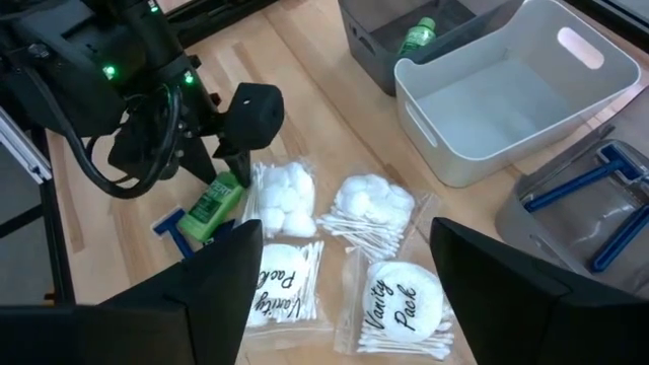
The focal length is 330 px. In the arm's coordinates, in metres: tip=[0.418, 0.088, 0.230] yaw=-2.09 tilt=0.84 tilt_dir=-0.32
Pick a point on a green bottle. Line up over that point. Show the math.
Green bottle: at (217, 202)
Going straight down, the gripper lands at: (384, 304)
Offset right in the picture ≈ -0.174 m
Offset up in the picture ≈ 0.109 m
Picture right, in the arm's axes = (cos(yaw), sin(yaw)) = (cos(-2.09), sin(-2.09)) = (-0.496, -0.868)
Picture up, in the arm's axes = (-sin(yaw), cos(yaw)) = (0.868, -0.496)
Move = offset right × picture right + offset up × picture up = -0.174 × (-0.496, -0.868) + 0.109 × (0.868, -0.496) = (0.181, 0.097) m
Goal = tip + move = (0.418, 0.088) + (0.181, 0.097) = (0.599, 0.185) m
Length of the move = √(0.181² + 0.097²) = 0.205 m
Lined up before moving (within 0.02 m)? 0.205 ≥ 0.02, so no
